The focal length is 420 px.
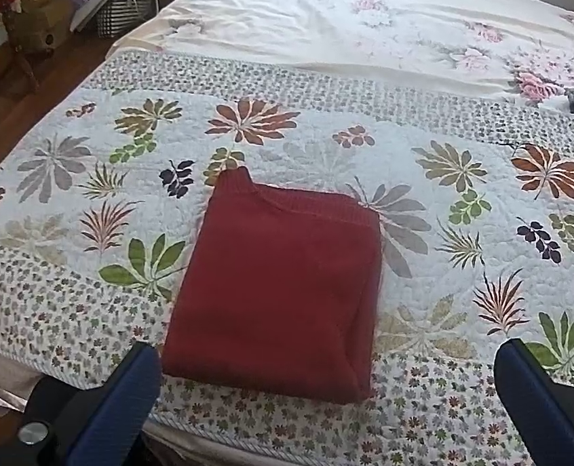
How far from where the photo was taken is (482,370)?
1.526ft

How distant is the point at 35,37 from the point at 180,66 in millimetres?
1656

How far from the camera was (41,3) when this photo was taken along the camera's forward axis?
180.5cm

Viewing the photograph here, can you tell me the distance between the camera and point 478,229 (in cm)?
60.3

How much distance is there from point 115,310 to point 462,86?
2.839 ft

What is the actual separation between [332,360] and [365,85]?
0.652m

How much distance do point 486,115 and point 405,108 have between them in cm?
18.6

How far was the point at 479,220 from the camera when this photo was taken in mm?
617

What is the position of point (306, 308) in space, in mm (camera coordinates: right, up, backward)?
(22, -88, -482)

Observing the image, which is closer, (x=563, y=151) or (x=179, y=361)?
(x=179, y=361)

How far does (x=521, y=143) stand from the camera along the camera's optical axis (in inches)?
29.17

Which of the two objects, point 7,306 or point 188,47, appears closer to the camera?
point 7,306

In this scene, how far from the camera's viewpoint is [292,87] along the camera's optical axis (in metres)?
0.873

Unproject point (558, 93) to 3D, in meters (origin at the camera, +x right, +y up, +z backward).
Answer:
(0.691, 0.361, -0.868)

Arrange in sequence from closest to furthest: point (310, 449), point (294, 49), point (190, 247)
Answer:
point (310, 449)
point (190, 247)
point (294, 49)

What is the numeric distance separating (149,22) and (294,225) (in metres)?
0.957

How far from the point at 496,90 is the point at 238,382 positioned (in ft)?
2.855

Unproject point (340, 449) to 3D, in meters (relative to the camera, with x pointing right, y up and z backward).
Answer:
(0.054, -0.238, -0.414)

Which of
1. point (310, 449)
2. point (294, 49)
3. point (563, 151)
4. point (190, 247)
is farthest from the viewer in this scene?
point (294, 49)

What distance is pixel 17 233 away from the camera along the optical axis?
59.0 cm

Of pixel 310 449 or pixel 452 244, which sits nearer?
pixel 310 449

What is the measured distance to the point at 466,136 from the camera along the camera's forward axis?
2.516ft

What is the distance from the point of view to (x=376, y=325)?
50.6 cm
